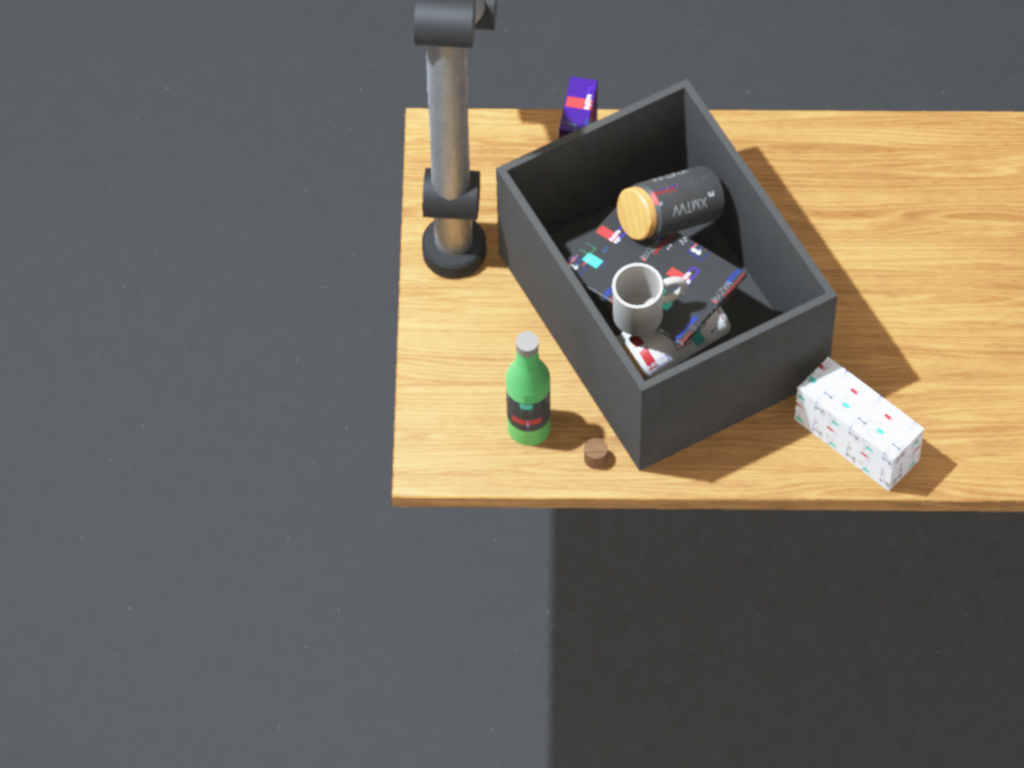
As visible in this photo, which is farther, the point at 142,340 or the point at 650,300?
the point at 142,340

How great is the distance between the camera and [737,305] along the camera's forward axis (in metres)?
5.46

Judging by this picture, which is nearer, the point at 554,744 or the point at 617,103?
the point at 554,744

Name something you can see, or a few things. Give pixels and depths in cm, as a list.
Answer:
- cylinder (595, 453): 531.8 cm
- box (858, 423): 526.6 cm

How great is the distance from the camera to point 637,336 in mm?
5324

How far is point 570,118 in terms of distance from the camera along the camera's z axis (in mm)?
5431

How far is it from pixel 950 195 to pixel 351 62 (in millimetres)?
1476

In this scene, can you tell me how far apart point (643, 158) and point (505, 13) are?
1308 millimetres

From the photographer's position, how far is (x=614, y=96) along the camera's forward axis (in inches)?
261.74

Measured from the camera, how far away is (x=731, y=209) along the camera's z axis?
17.822 ft

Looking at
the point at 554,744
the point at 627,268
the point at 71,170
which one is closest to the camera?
the point at 627,268

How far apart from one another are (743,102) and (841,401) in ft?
4.74

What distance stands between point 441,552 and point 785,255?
1.12 meters

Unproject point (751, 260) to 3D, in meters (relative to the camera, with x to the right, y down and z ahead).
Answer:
(0.333, -0.172, 5.451)

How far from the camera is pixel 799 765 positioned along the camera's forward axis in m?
6.03

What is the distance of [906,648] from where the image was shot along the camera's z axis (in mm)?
6122

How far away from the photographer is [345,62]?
21.951ft

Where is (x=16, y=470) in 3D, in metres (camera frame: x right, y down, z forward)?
(-0.797, 0.139, 6.303)
